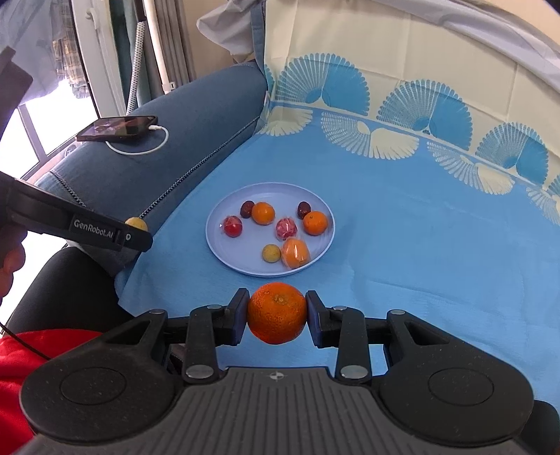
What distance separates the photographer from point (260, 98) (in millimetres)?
665

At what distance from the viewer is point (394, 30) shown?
0.47 meters

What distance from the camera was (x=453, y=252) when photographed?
37.3 centimetres

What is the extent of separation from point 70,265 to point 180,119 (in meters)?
0.33

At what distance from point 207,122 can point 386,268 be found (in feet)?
1.46

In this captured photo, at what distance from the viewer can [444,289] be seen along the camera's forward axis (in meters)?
0.33

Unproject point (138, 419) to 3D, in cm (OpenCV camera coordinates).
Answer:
(-2.8, 3.7, 3.7)

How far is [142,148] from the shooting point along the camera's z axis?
0.38 meters

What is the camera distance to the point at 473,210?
437mm

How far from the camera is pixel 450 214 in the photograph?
0.43m

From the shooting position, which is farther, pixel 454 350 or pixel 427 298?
pixel 427 298

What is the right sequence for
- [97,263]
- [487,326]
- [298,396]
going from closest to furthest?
[298,396] < [487,326] < [97,263]

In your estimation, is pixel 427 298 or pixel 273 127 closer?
pixel 427 298

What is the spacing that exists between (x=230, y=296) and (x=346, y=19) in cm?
71.9

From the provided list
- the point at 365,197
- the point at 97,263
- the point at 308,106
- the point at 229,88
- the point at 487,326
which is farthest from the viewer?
the point at 308,106

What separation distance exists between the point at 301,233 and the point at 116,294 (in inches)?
12.39

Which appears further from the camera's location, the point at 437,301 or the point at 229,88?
the point at 229,88

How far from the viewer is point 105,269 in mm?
343

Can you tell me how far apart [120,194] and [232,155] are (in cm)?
29.0

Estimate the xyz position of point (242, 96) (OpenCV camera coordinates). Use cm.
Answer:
(-9.0, -35.1, 59.7)

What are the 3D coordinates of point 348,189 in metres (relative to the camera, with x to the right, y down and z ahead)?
(0.139, -0.089, 0.498)

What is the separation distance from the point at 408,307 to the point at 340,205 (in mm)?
223

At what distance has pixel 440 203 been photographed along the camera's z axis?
45.6 centimetres
